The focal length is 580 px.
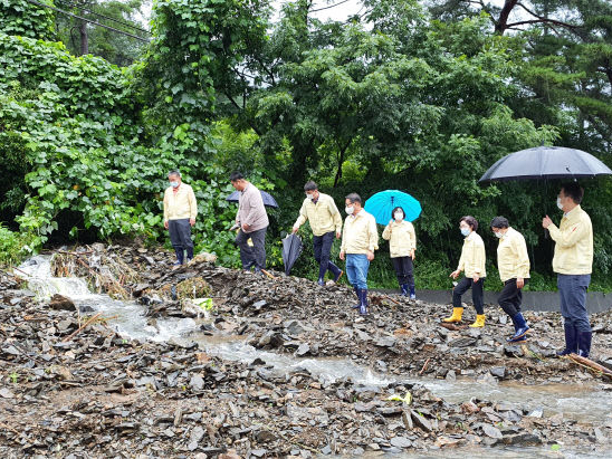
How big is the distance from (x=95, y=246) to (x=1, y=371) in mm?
6929

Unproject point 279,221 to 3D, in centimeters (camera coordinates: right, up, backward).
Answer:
(-68, 20, -1492)

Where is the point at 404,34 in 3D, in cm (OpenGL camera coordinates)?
(256, 506, -1497)

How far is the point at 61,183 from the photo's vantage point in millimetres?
12356

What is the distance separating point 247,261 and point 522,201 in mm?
9008

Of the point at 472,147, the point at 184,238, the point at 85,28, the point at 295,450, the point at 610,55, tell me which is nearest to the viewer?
the point at 295,450

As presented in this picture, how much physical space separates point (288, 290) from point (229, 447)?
576 centimetres

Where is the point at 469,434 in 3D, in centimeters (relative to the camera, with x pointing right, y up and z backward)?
(128, -161, -452)

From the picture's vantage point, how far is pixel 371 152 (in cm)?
1393

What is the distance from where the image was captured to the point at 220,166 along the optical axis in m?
14.7

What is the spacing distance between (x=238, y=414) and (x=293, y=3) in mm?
12427

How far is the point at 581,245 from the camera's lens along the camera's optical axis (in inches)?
243

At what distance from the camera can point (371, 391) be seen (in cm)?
530

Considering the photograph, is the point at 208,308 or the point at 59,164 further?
the point at 59,164

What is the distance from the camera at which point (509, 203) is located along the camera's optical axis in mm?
16259

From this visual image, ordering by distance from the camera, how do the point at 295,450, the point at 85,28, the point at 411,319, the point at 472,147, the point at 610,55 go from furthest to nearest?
1. the point at 85,28
2. the point at 610,55
3. the point at 472,147
4. the point at 411,319
5. the point at 295,450

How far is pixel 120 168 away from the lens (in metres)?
13.9

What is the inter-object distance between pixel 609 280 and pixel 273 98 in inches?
558

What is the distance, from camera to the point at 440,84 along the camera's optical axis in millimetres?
14901

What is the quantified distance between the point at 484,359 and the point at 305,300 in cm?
356

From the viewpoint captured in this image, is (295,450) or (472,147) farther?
(472,147)

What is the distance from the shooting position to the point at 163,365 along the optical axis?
5.66m

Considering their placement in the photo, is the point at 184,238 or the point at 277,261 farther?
the point at 277,261
